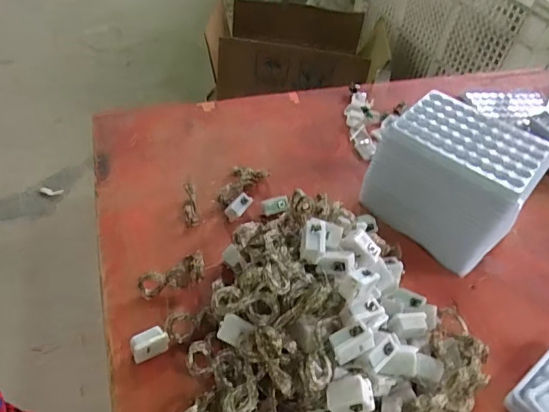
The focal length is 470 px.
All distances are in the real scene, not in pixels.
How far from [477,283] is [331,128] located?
251 mm

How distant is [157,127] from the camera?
1.790 feet

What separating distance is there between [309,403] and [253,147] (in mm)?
332

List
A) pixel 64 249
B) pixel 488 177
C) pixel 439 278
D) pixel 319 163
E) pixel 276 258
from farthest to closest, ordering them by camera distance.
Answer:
1. pixel 64 249
2. pixel 319 163
3. pixel 439 278
4. pixel 488 177
5. pixel 276 258

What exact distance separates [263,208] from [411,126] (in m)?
0.157

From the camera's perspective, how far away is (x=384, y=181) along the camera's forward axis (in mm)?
457

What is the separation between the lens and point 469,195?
0.405 metres

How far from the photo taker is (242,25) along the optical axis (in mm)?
1339

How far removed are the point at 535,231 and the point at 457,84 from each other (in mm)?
264

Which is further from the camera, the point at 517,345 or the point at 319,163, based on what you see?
the point at 319,163

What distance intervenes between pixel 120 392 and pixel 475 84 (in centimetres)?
60.9

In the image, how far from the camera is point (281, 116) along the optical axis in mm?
592

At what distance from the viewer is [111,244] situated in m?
0.430

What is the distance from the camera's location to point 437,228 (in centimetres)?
44.0

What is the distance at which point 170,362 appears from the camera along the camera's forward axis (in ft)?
1.156

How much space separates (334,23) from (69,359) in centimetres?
113.2

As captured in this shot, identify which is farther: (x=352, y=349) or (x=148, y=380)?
(x=148, y=380)

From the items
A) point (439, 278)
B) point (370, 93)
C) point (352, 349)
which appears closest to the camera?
point (352, 349)

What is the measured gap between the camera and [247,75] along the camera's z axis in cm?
127.4

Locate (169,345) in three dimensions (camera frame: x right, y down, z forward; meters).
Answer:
(-0.082, 0.109, 0.361)

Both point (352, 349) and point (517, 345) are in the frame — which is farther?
point (517, 345)

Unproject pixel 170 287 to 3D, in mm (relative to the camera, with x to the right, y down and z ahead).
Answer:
(-89, 69, 395)

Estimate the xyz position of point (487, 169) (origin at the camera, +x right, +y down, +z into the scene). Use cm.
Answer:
(17.8, -3.0, 39.5)
